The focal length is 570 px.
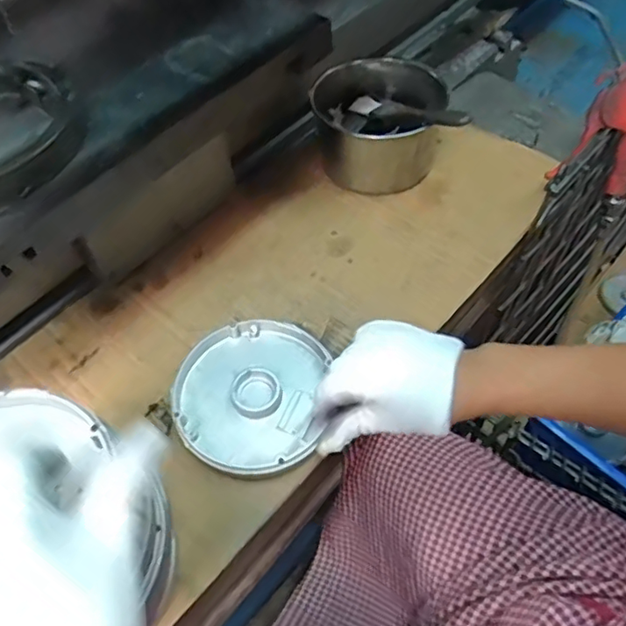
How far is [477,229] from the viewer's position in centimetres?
61.5

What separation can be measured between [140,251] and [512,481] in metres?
0.437

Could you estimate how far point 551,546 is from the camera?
49.0 centimetres

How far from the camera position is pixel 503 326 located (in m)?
0.810

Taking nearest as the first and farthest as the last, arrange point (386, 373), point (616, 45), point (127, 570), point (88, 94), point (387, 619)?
1. point (127, 570)
2. point (386, 373)
3. point (88, 94)
4. point (387, 619)
5. point (616, 45)

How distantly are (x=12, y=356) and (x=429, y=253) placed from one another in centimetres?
42.6

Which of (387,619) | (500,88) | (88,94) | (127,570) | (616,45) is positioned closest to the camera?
(127,570)

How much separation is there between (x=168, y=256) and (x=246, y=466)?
0.833 ft

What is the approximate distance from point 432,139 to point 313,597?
55.7cm

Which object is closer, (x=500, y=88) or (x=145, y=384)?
(x=145, y=384)

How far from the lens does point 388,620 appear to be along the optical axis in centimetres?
61.5

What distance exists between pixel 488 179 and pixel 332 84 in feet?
0.680

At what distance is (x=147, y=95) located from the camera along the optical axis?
0.480m

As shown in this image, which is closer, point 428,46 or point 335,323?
point 335,323

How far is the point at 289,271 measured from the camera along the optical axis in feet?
1.922

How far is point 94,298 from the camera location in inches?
22.69

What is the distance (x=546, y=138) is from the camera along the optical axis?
71.0 cm

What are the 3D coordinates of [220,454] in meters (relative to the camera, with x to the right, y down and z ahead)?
(-0.075, 0.116, 0.466)

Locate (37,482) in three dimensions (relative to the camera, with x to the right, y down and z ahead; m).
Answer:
(-0.117, 0.072, 0.242)

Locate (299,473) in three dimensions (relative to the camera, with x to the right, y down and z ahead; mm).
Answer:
(-11, 129, 460)

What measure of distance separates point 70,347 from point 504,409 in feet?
1.300

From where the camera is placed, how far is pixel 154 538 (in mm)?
340

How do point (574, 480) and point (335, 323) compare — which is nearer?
point (335, 323)
